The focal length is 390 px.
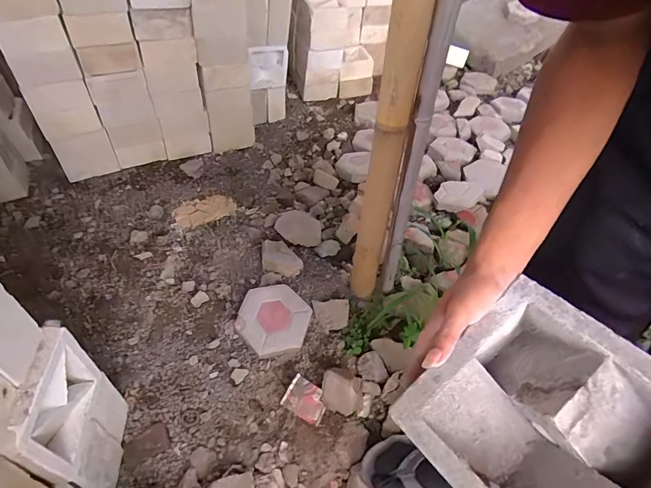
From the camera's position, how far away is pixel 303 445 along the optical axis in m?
0.94

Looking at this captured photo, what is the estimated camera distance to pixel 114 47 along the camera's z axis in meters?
1.28

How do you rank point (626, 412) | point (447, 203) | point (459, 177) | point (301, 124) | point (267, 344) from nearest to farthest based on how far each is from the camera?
point (626, 412) < point (267, 344) < point (447, 203) < point (459, 177) < point (301, 124)

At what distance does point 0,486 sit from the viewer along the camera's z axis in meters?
0.54

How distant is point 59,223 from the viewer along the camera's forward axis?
4.492ft

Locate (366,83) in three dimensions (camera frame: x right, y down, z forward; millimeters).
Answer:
(250, -985, 2411)

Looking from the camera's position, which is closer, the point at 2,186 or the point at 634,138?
the point at 634,138

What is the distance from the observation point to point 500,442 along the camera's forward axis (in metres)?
0.38

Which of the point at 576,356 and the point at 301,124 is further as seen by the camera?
the point at 301,124

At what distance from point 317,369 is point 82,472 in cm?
57.2

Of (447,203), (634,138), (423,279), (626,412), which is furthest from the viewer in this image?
(447,203)

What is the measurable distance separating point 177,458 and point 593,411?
88.2 centimetres

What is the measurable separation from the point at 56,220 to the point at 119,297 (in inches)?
17.81

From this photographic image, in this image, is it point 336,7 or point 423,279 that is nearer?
point 423,279

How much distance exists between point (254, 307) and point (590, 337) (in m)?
0.86

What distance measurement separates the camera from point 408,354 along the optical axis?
3.520 ft

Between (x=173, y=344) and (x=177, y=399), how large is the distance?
0.522 feet

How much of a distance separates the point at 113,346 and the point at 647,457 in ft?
3.75

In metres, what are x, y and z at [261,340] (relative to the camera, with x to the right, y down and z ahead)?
(-0.176, 0.264, 1.059)

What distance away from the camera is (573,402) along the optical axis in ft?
1.12

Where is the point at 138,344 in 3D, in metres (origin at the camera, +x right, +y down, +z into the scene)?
(-0.528, 0.285, 1.085)

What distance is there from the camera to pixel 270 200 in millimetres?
1577

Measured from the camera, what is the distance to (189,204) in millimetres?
1493
